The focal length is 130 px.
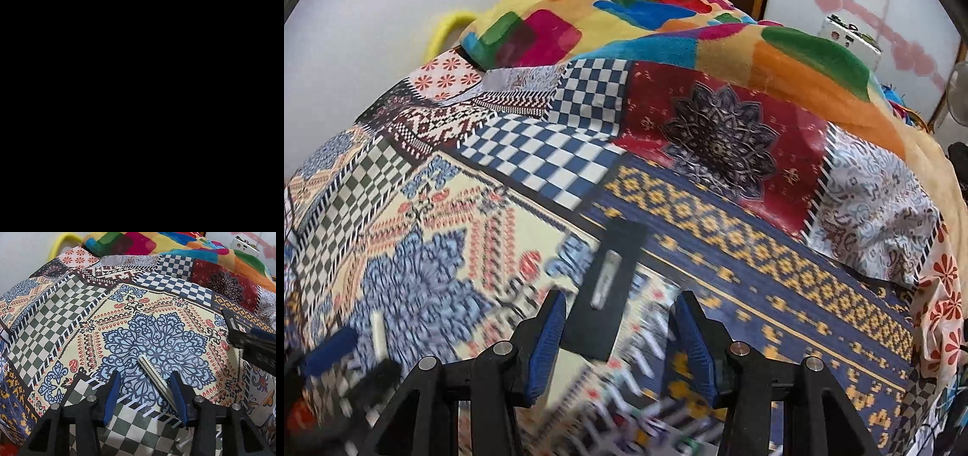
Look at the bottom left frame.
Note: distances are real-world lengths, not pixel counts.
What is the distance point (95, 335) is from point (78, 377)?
57 millimetres

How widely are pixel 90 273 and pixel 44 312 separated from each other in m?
0.127

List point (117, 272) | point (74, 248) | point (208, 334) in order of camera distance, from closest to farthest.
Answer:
point (208, 334) → point (117, 272) → point (74, 248)

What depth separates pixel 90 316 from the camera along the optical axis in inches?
6.90

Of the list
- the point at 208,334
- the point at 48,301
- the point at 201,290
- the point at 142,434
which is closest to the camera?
the point at 142,434

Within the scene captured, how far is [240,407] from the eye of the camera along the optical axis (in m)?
0.056

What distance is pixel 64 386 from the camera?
0.120 meters

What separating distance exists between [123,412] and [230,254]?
1.397ft

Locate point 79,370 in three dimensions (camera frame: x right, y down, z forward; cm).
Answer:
(-6.6, 3.0, 13.1)

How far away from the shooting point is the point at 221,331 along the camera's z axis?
0.159 meters

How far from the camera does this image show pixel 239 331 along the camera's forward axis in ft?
0.437

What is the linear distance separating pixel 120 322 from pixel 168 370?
0.088 meters

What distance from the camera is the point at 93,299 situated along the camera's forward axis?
0.196 meters

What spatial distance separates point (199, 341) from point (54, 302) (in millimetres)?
247

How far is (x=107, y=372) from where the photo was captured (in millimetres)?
130

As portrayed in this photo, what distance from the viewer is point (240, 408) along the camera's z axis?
5.4 cm

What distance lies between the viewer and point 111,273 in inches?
9.85

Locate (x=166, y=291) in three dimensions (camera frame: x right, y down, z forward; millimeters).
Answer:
(49, -92, 205)

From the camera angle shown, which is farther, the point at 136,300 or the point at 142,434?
the point at 136,300

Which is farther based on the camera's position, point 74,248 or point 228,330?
point 74,248

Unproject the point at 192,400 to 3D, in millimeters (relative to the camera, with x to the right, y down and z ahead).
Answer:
(35, 37, 73)

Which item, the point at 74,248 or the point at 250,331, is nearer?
the point at 250,331

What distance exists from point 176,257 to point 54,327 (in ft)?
1.104
